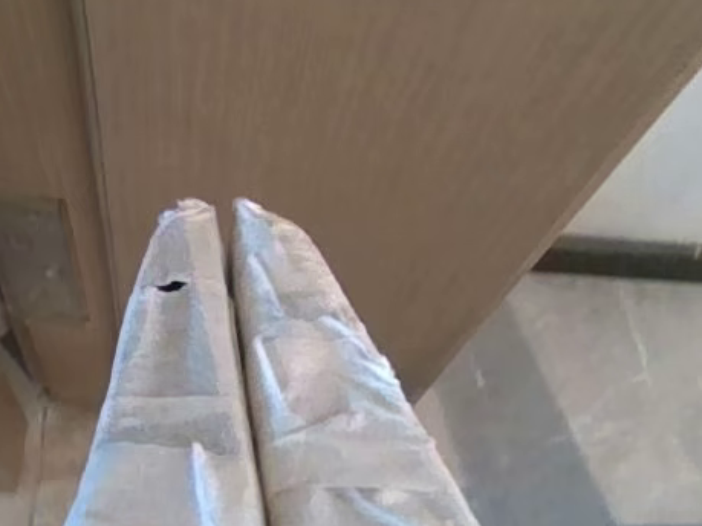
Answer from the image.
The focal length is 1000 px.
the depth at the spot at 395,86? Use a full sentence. In camera coordinates, the spot at 395,86 has a depth of 32.8 cm.
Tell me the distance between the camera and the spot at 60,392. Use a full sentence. The image puts the spot at 60,392 at a depth of 68.1 cm.
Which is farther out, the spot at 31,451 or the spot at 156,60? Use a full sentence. Comparing the spot at 156,60 and the spot at 31,451, the more distant object is the spot at 31,451.
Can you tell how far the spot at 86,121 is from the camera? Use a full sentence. The spot at 86,121 has a depth from the camera of 35.3 cm.
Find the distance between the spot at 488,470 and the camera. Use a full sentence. From the look of it, the spot at 488,470 is 76.2 cm from the camera.
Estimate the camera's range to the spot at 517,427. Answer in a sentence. The distance from the camera to the spot at 517,427 comes out to 77.9 cm.
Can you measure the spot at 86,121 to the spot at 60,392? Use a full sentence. The distance of the spot at 86,121 from the spot at 60,392 is about 37.4 cm.
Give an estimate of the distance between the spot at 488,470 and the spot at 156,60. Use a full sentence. Measured point to point, the spot at 488,470 and the spot at 156,60 are 52.5 cm apart.
